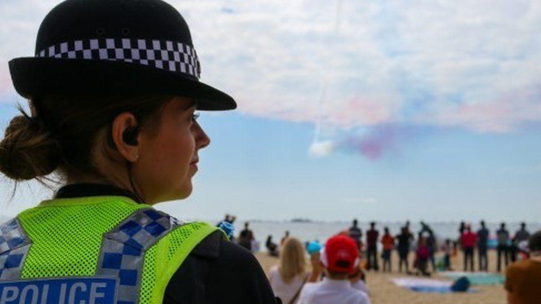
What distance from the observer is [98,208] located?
137 cm

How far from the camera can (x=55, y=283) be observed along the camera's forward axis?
1.27 meters

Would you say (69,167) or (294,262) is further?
(294,262)

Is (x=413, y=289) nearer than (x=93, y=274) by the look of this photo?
No

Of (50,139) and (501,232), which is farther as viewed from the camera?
(501,232)

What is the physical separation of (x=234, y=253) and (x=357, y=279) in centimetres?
592

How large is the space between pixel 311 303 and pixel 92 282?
4.03 metres

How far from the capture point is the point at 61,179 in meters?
1.52

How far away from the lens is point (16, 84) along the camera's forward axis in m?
1.54

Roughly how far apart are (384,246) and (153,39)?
941 inches

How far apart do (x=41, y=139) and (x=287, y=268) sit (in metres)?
5.43

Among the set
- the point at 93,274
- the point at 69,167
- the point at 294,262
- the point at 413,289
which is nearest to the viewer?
the point at 93,274

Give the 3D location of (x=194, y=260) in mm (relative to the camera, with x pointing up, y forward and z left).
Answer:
(-191, 1265, 133)

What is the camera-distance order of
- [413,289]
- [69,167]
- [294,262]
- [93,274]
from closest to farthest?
[93,274], [69,167], [294,262], [413,289]

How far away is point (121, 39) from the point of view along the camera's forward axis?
57.6 inches

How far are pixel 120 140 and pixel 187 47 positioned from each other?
26 centimetres

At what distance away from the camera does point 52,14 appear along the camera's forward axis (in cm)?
156

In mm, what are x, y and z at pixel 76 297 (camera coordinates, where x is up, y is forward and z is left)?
(-254, 1252, 339)

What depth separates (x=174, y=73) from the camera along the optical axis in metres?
1.44

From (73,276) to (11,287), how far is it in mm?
126

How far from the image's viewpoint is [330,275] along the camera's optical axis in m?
5.21

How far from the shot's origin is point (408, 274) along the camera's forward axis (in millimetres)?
25016

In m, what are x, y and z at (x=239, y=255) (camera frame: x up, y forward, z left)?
(-0.19, 1.28, 0.06)
